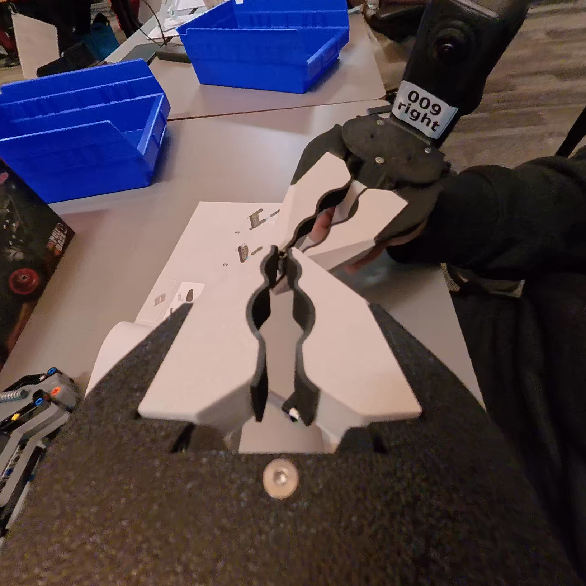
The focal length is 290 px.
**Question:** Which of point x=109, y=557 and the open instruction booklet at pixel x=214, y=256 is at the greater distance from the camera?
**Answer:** The open instruction booklet at pixel x=214, y=256

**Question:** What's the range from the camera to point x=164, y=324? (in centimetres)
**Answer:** 8.7 cm

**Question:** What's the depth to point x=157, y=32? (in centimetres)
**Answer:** 89.0 cm

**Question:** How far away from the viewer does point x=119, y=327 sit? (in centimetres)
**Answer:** 26.0 cm

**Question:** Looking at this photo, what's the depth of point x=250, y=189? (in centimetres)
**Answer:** 39.2 cm

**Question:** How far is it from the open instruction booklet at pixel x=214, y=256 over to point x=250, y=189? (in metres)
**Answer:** 0.123 m

